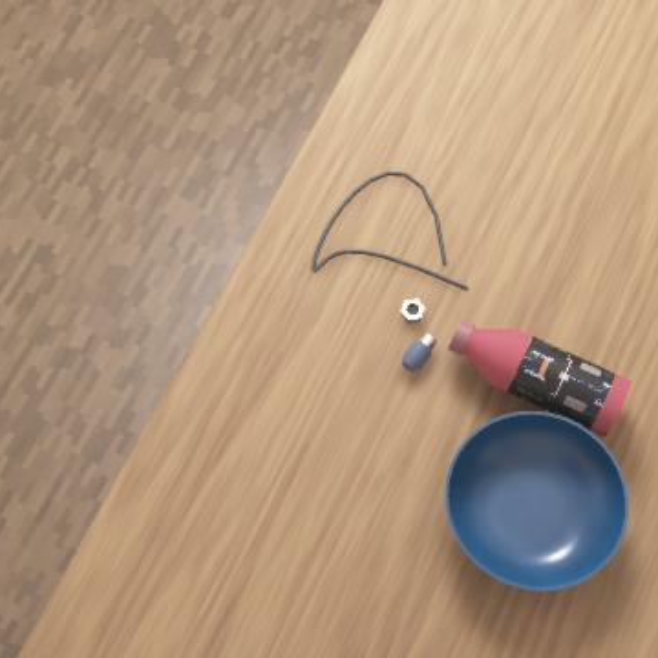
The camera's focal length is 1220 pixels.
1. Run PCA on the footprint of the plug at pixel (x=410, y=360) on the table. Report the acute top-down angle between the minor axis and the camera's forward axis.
52°
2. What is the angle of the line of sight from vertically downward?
21°
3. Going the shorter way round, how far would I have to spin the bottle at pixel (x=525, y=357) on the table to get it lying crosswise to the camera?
26°
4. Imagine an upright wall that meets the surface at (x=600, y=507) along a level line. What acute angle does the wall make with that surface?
49°
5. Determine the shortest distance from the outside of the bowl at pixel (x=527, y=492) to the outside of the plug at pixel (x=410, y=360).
0.084 metres
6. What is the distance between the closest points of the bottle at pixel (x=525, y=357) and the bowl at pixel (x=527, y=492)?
0.007 metres
